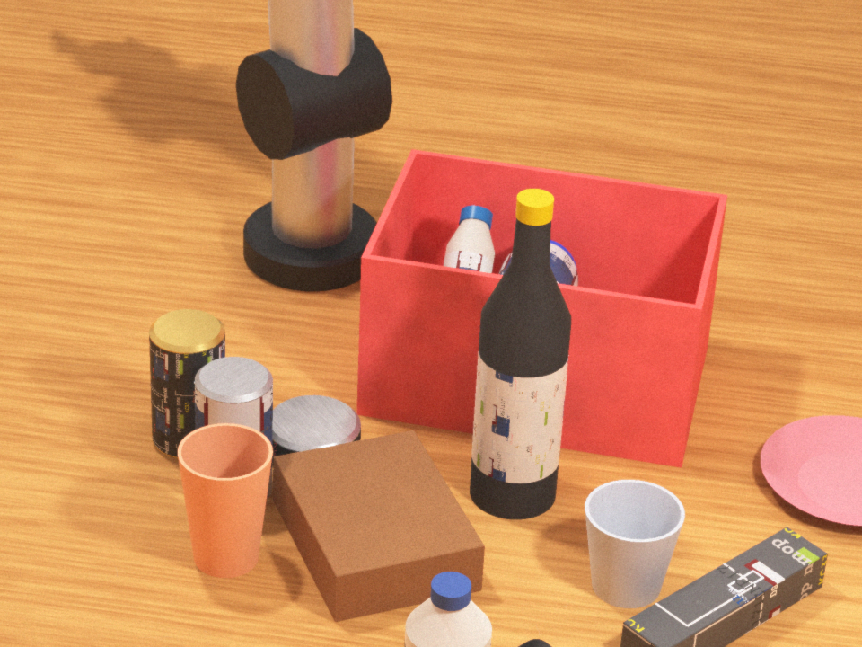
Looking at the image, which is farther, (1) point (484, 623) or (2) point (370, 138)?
(2) point (370, 138)

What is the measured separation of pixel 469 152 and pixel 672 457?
0.58 metres

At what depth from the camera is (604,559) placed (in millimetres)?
1919

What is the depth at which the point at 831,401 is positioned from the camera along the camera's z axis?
2.21m

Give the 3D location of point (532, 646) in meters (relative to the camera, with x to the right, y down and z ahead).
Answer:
(0.081, 0.259, 1.890)

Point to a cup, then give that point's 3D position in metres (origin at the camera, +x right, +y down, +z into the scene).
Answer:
[225, 495], at (-0.165, 0.139, 1.897)

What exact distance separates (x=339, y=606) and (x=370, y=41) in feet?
2.01

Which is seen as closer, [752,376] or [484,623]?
[484,623]

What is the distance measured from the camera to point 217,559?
6.377 feet

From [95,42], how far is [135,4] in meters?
0.11

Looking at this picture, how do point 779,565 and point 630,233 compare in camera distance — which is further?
point 630,233

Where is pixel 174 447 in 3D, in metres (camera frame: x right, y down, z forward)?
(-0.226, 0.109, 2.078)

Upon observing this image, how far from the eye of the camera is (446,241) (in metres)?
2.27

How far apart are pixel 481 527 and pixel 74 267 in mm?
559

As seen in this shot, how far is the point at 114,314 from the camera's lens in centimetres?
227.6

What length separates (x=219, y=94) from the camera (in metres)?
2.66

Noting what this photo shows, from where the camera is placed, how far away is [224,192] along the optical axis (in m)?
2.48

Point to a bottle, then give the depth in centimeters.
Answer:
(522,375), 195.3 centimeters

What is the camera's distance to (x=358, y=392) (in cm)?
214.2
